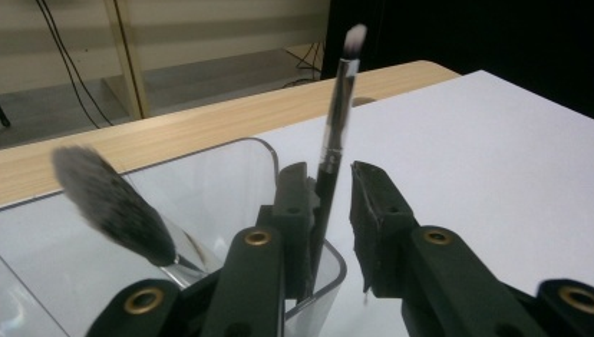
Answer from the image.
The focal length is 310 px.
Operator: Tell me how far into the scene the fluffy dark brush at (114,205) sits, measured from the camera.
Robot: About 0.080 metres from the camera.
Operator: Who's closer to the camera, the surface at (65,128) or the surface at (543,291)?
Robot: I'd say the surface at (543,291).
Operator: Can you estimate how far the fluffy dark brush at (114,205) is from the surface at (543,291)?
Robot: It's about 0.096 metres.
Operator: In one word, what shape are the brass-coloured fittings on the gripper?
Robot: Round
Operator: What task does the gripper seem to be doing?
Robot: Picking up or placing a makeup brush
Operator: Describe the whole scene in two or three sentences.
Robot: A dark two-fingered gripper is positioned around a slim makeup brush standing at the edge of a clear plastic container. A larger brush with fluffy dark bristles leans in the container on the left. The container is on a light wooden table partly covered by a white sheet, with a dark area and some cables in the background.
